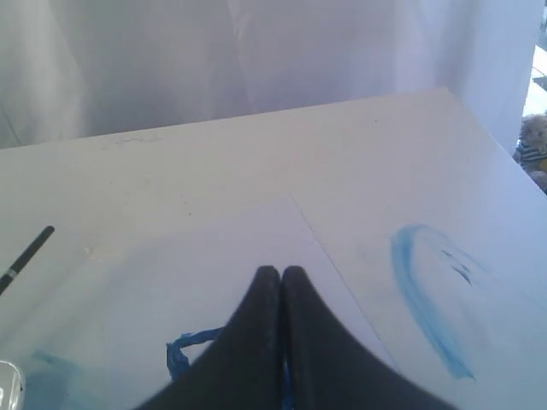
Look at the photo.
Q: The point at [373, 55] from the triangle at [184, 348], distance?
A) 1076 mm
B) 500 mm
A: B
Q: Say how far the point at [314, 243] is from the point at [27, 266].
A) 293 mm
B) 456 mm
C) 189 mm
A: A
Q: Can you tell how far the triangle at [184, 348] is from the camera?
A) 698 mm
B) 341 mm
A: B
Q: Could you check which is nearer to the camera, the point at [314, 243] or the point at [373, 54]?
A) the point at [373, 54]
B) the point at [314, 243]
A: B
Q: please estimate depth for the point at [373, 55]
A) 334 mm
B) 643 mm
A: B
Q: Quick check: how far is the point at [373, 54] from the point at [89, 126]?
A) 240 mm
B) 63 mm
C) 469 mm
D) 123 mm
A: C
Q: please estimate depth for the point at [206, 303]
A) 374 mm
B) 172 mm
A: A
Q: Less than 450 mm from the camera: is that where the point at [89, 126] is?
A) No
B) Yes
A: A
